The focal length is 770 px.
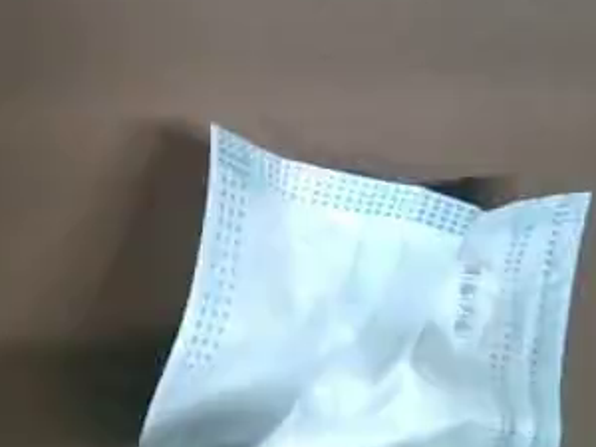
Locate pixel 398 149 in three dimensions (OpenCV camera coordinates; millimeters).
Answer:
(24, -18, 192)

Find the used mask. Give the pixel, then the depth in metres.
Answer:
[360,350], 0.184 metres

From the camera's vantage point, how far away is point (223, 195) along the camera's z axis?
0.515 feet

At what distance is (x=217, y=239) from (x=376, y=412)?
0.220 ft

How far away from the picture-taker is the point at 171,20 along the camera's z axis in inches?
6.52

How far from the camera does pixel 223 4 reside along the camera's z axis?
0.548ft

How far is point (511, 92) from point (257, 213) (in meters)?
0.073

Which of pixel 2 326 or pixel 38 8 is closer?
pixel 38 8

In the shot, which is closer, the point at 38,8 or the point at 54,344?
the point at 38,8

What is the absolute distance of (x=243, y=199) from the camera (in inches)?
6.32

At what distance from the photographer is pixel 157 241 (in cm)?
18.6

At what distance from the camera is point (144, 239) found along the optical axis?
0.607 ft

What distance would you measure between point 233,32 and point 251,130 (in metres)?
0.023

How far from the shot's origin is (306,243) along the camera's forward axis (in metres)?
0.171

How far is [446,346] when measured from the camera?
0.190 m

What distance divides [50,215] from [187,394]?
0.054 meters

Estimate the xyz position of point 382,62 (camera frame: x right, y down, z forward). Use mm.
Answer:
(19, -37, 182)
